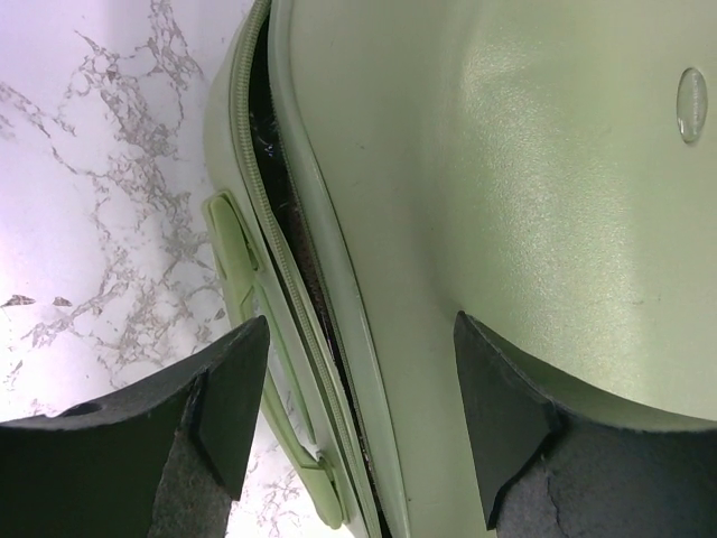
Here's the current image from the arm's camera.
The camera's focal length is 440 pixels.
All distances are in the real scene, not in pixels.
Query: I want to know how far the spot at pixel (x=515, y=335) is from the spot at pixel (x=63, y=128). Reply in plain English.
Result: About 25.9 centimetres, straight-line.
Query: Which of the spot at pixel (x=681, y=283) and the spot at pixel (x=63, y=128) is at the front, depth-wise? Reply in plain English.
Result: The spot at pixel (x=681, y=283) sits closer.
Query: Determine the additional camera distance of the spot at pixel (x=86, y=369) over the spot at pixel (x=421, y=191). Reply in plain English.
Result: The gap is 11.7 centimetres.
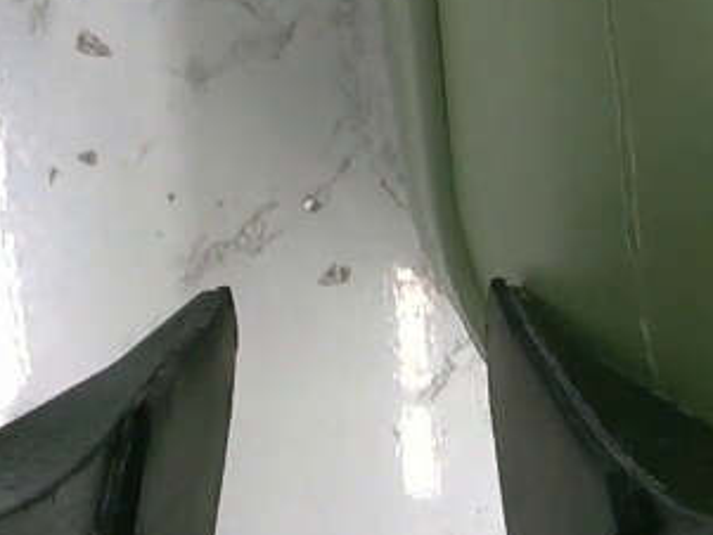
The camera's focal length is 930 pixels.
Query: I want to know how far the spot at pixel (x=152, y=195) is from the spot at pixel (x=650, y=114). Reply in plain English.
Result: About 18.3 centimetres, straight-line.
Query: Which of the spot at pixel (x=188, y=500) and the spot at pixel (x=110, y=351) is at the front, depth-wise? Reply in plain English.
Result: The spot at pixel (x=188, y=500) sits closer.
